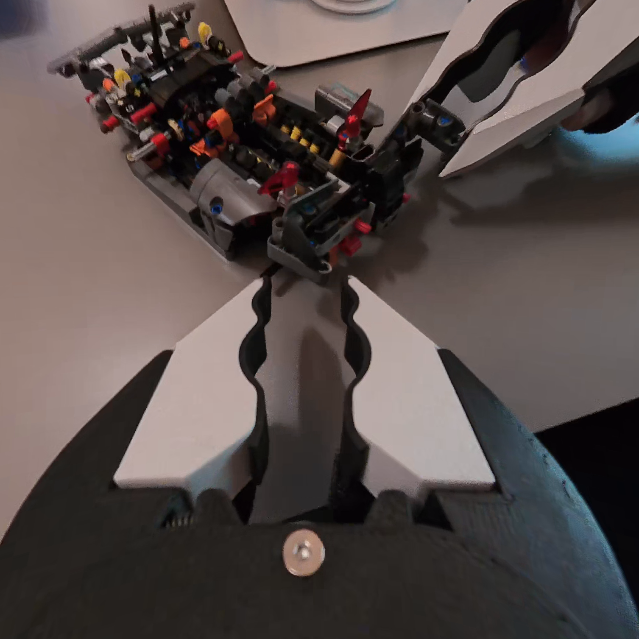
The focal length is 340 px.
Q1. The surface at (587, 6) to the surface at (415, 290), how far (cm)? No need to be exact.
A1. About 14 centimeters, straight-line.

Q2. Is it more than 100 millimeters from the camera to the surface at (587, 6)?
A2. yes

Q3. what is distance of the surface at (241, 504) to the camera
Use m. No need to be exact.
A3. About 0.15 meters from the camera.

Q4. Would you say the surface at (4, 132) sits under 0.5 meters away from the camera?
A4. yes

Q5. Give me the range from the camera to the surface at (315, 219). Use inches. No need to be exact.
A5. Roughly 6 inches from the viewpoint.

